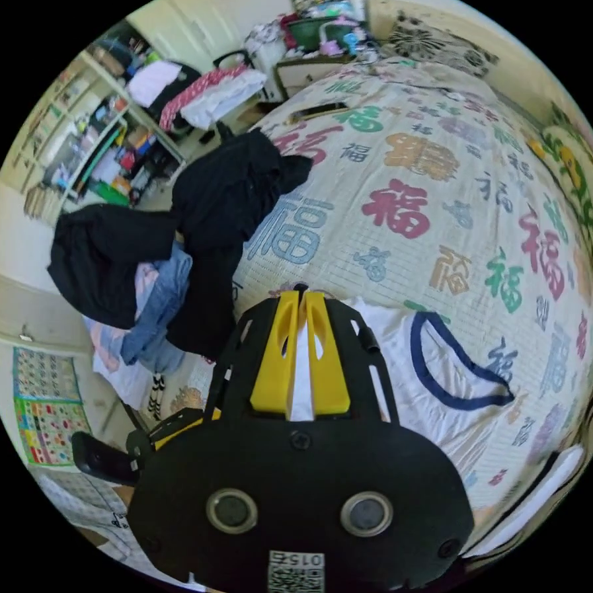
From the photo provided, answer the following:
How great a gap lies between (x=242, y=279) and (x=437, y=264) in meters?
0.331

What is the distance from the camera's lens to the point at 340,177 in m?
0.317

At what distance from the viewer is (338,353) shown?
2.97 inches

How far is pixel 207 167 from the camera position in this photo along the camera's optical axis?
0.313 meters

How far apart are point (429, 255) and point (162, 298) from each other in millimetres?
441

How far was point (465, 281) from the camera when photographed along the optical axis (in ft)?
0.708

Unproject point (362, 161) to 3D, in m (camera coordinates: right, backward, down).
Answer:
(0.135, -0.313, -0.281)

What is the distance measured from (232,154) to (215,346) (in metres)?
0.368

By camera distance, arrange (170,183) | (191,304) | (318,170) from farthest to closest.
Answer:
(170,183) > (318,170) > (191,304)

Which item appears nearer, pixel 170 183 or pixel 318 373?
pixel 318 373

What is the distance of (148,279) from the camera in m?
0.257

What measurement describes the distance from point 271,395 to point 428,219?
1.135 ft

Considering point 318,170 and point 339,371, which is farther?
point 318,170

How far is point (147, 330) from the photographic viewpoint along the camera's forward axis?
268 millimetres

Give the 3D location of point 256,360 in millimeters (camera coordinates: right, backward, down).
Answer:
(-17, -74, 27)

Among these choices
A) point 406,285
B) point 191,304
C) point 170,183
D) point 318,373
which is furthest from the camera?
point 170,183

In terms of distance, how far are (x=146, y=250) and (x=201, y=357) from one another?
21.7 centimetres

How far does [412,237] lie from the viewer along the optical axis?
10.13 inches

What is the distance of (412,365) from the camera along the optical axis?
0.723 ft

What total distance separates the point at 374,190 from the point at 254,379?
1.170 feet

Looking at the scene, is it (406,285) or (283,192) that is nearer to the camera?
(406,285)

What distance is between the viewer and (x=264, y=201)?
1.020 ft

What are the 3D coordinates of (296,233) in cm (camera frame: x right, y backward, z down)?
(-0.1, -31.7, -11.2)
